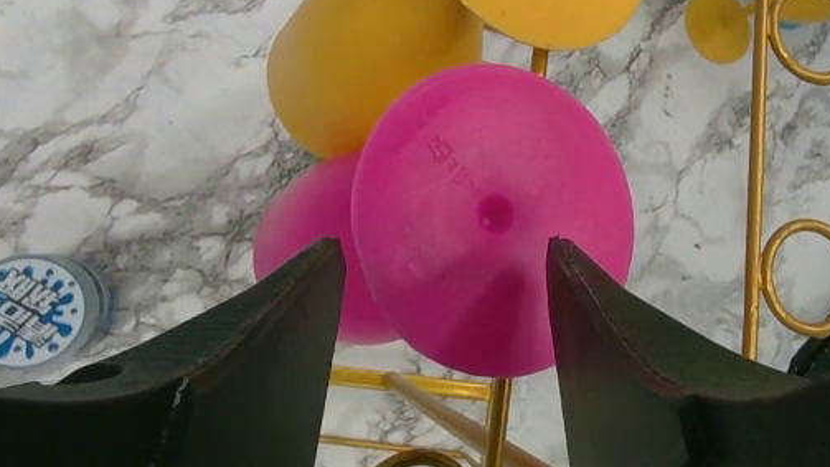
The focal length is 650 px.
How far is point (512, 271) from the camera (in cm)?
15.5
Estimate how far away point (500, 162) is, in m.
0.159
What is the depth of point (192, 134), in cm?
46.2
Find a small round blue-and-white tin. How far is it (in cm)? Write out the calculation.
Pixel: (18, 311)
Edge pixels: (35, 256), (35, 365)
Apparent size = 365 - 256 = 109 px
True size: about 6.0 cm
Depth = focal length * true size / apparent size = 650 * 6.0 / 109 = 35.8 cm
